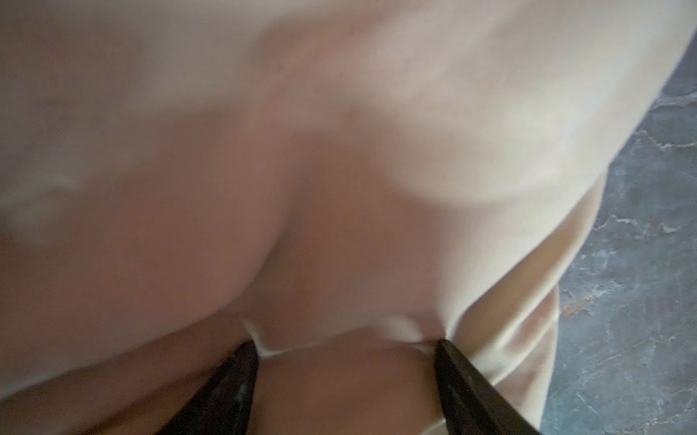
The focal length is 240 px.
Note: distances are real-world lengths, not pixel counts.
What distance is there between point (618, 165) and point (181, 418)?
194 mm

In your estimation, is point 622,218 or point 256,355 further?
point 622,218

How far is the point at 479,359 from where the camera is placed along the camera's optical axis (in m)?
0.10

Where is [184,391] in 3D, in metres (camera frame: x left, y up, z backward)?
(0.054, -0.055, -0.081)

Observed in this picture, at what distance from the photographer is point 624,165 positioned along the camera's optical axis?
11.8cm

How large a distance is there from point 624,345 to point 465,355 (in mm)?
126

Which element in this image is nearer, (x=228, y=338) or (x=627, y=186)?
(x=228, y=338)

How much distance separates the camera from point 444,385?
87 mm

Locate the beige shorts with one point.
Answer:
(339,150)

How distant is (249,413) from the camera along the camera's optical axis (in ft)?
0.28

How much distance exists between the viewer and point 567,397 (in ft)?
0.47

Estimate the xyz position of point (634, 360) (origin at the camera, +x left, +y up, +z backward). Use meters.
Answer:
(-0.174, -0.082, -0.147)

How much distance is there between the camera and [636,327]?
142 millimetres

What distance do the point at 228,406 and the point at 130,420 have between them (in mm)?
35

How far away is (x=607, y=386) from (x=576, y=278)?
7.8 cm

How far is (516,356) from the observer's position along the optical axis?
3.84 inches

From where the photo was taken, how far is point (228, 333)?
0.285ft
